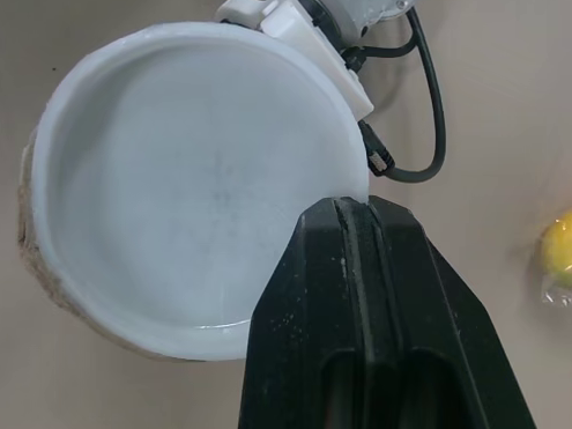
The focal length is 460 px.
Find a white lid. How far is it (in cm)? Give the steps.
Position in the image: (188, 141)
Endpoints: (82, 309), (287, 46)
Apparent span = √((287 − 82)² + (309 − 46)²) = 333 px
Actual span ≈ 6.7 cm
Depth = focal length × actual span ÷ apparent span = 460 × 6.7 ÷ 333 = 9.3 cm
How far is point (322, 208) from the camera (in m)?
0.08
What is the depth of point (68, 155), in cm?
8.9
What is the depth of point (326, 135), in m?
0.10
